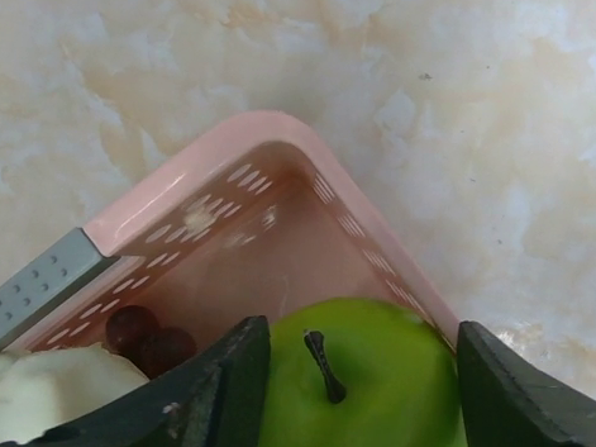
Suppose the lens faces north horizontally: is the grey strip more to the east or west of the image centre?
West

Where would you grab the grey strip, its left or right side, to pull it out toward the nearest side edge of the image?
Left

